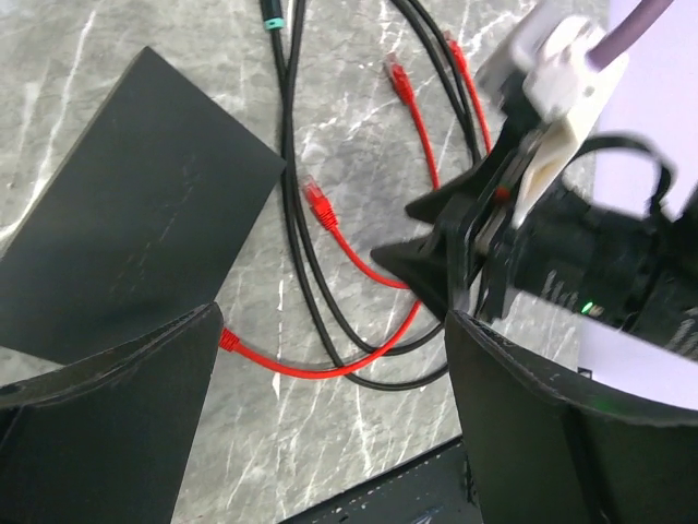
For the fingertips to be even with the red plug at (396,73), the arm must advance 0.265 meters.
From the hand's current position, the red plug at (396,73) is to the right.
